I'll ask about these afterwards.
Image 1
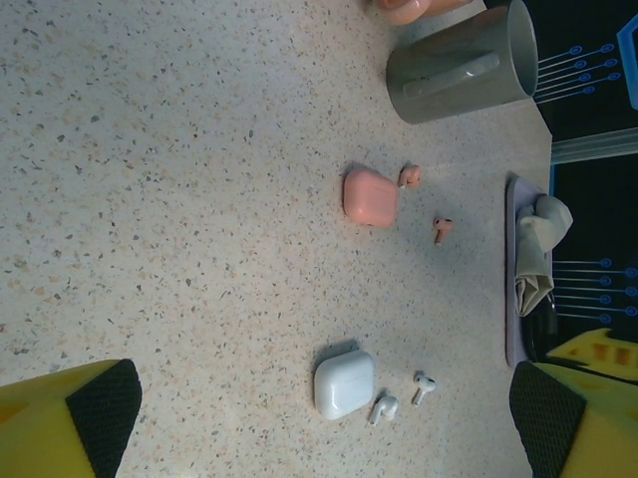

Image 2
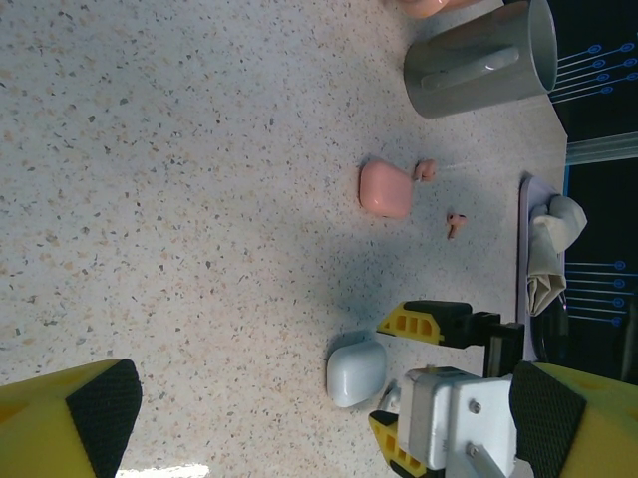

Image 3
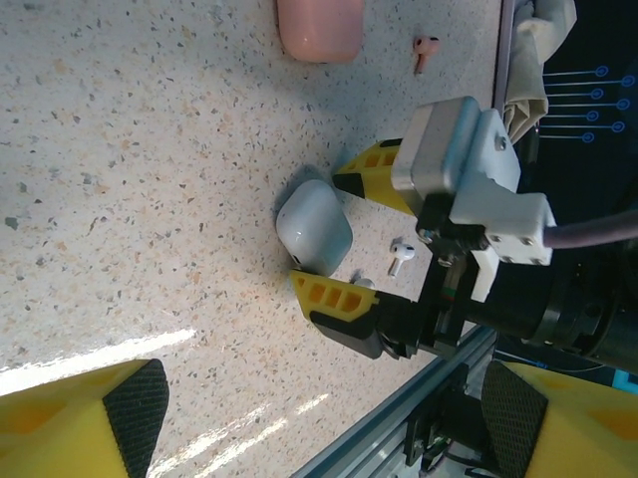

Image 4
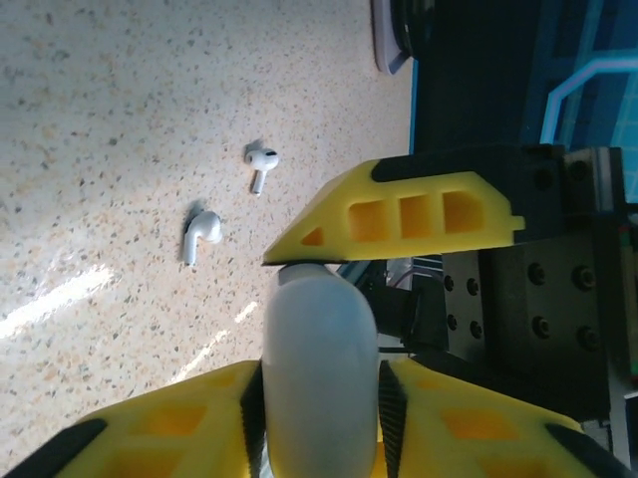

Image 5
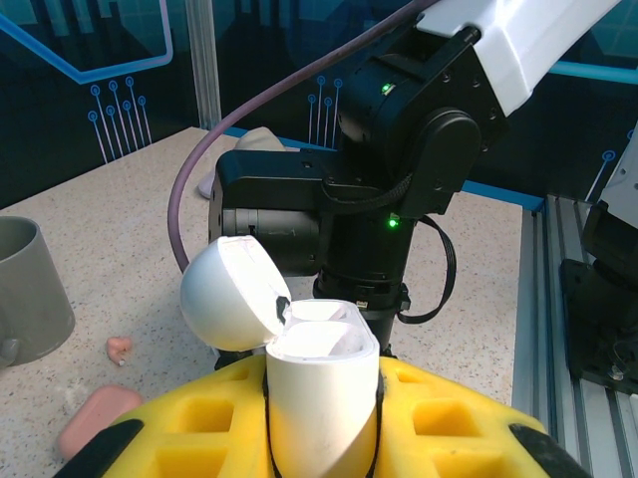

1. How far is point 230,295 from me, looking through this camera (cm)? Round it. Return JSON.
{"estimate_cm": 6}
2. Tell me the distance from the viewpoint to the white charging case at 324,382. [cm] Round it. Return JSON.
{"estimate_cm": 6}
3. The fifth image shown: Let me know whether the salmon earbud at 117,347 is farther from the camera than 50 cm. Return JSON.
{"estimate": false}
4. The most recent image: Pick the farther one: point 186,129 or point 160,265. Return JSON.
{"estimate": "point 186,129"}
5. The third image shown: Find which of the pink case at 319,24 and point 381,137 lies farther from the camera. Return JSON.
{"estimate": "point 381,137"}
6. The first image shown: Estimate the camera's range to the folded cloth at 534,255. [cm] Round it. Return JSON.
{"estimate_cm": 58}
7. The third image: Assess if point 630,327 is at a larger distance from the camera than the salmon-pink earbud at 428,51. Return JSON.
{"estimate": false}
